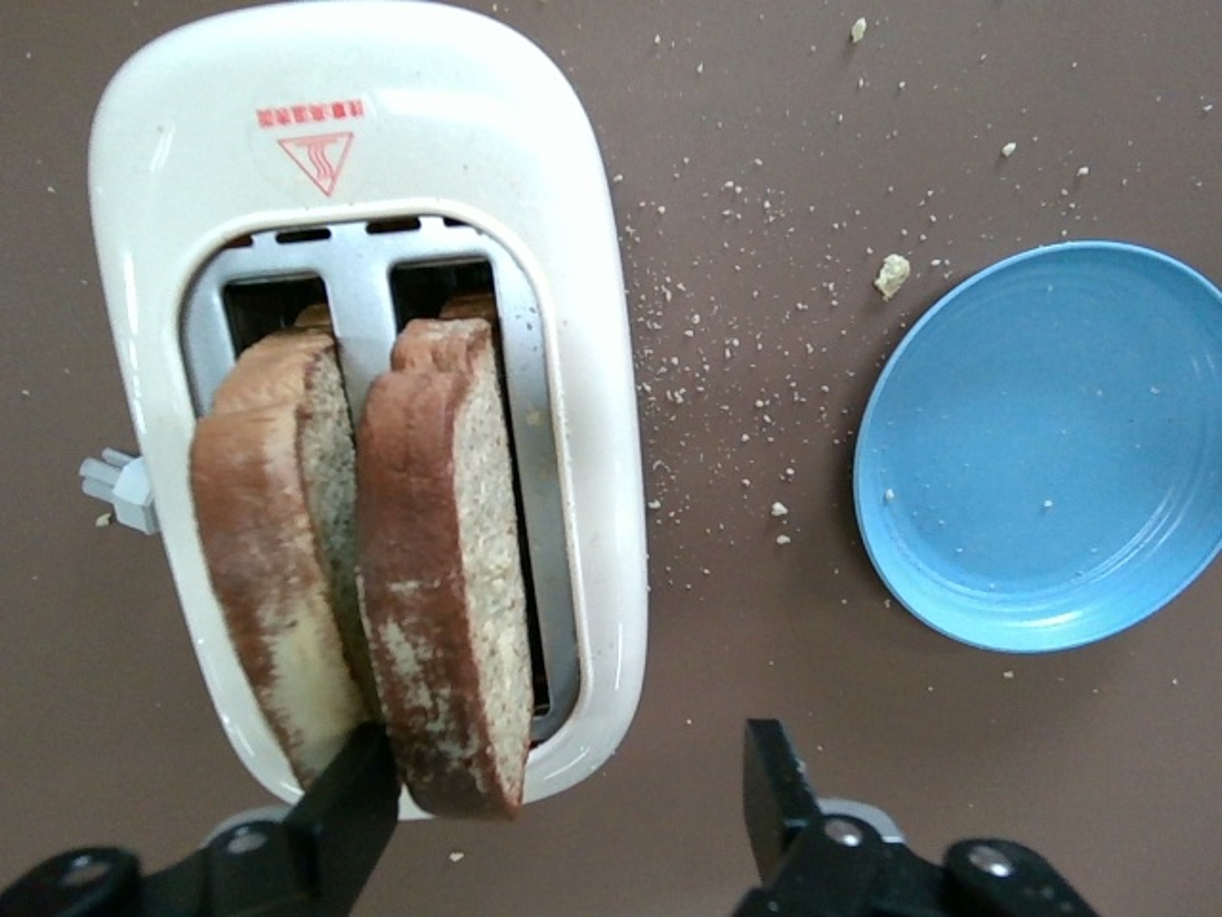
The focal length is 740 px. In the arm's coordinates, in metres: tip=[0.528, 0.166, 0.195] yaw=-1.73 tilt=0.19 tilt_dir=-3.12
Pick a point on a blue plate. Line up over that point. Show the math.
Blue plate: at (1037, 476)
Spot straight below the gripper: (574, 653)
Gap right in the picture ≈ 0.227 m
Gap up in the picture ≈ -0.004 m
Picture right, in the arm's axes = (cos(yaw), sin(yaw)) = (cos(-1.73), sin(-1.73)) = (-0.159, -0.987)
Picture up, in the arm's axes = (-sin(yaw), cos(yaw)) = (0.987, -0.159)
Move = gap right × picture right + gap up × picture up = 0.227 × (-0.159, -0.987) + (-0.004) × (0.987, -0.159) = (-0.040, -0.223) m
Target = tip + move = (0.528, 0.166) + (-0.040, -0.223) = (0.488, -0.057) m
Distance to move = √((-0.040)² + (-0.223)²) = 0.227 m
Lined up to begin with (within 0.02 m)? 0.227 ≥ 0.02, so no
